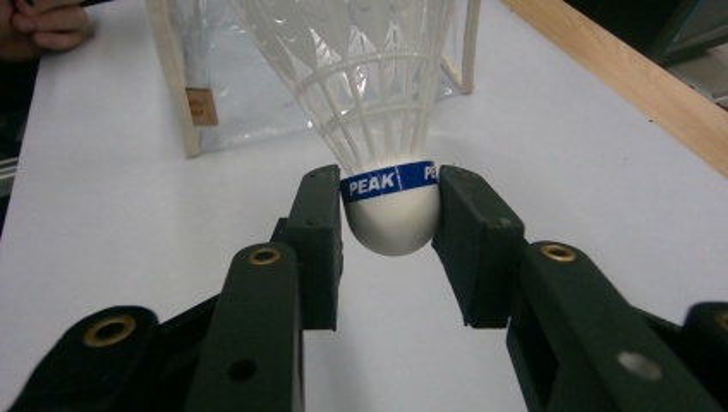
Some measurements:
the white plastic shuttlecock seen at (x=370, y=103) distance to camera (inches)	3
the spot at pixel (x=667, y=103) depth value (inches)	14
the spot at pixel (x=469, y=212) camera depth (inches)	3
camera range to the spot at pixel (x=423, y=266) (inches)	9
the spot at pixel (x=706, y=33) behind the spot at pixel (x=296, y=242) (depth) (inches)	52
dist the spot at pixel (x=296, y=242) to the spot at pixel (x=706, y=33) (inches)	77
estimated depth of the spot at pixel (x=371, y=359) (inches)	8
